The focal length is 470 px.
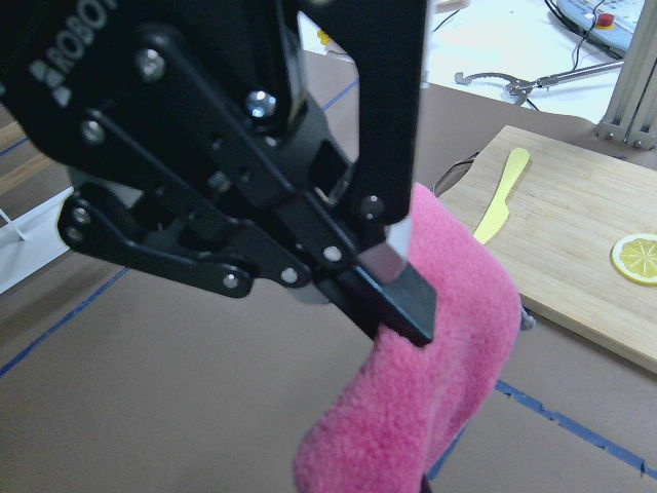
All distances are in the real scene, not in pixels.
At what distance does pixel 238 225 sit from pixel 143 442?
356mm

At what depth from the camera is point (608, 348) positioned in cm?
41.7

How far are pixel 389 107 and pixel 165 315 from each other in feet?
1.483

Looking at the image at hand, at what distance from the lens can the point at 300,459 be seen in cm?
15.9

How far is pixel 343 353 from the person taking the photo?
1.473ft

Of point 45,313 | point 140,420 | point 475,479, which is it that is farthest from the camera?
point 45,313

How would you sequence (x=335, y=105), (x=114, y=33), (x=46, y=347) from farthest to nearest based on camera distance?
(x=335, y=105) > (x=46, y=347) > (x=114, y=33)

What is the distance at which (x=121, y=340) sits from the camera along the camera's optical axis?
0.492 metres

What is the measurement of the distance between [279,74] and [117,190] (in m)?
0.070

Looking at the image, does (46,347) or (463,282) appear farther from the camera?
(46,347)

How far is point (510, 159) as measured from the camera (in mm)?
572

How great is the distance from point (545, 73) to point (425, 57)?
0.940m

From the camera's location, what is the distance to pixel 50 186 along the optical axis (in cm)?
69.0

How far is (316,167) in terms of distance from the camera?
0.455 ft

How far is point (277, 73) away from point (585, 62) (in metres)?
1.007

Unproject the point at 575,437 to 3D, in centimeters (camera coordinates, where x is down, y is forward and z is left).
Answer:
(15.2, 37.3, -19.4)

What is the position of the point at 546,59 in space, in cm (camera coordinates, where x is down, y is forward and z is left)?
(-36.9, 94.1, -43.1)

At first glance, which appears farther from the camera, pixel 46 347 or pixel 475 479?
pixel 46 347

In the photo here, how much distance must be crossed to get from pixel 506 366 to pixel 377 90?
37.3 centimetres

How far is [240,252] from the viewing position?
0.149 m

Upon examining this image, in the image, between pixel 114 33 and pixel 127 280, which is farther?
pixel 127 280

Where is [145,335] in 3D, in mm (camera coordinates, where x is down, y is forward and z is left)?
(94, 493, 192)

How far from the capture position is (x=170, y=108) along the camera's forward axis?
11.6cm
